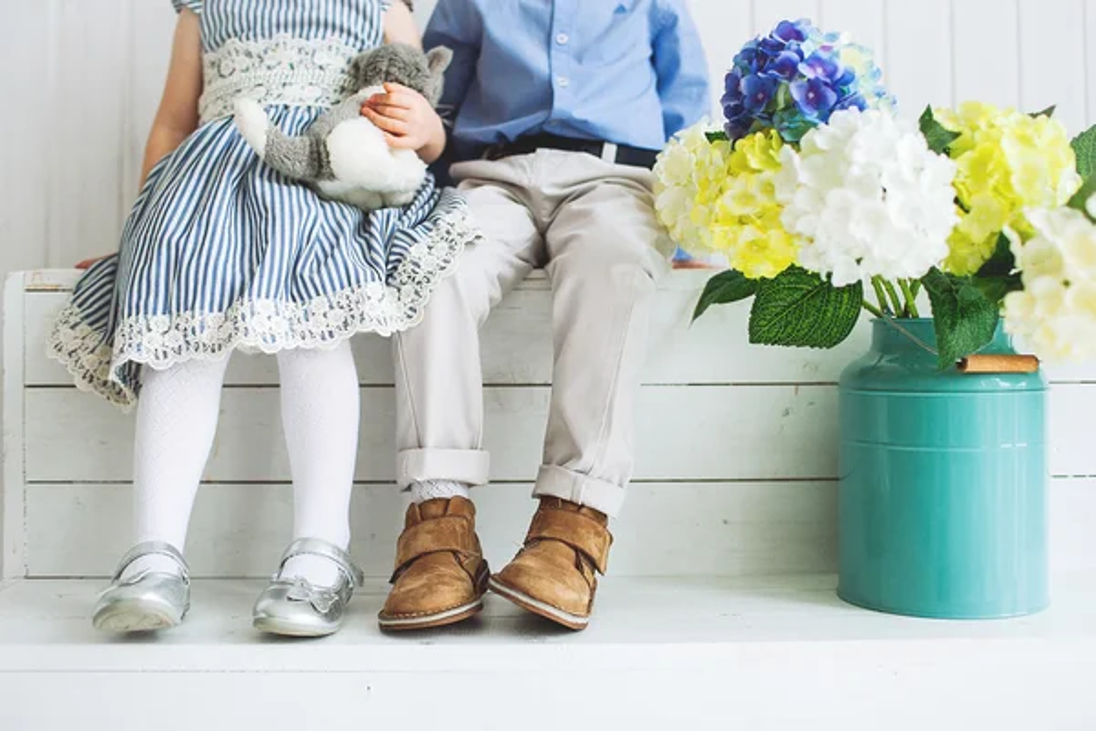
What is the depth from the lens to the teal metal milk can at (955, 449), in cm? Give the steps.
Opposite edges: (927, 317), (927, 617)
Real size across the line of sight ≈ 28.8 cm
Size in the image = 617 − 317 = 300 px
Focal length ≈ 970 px
Depth = focal length × real size / size in the image = 970 × 28.8 / 300 = 93.1 cm
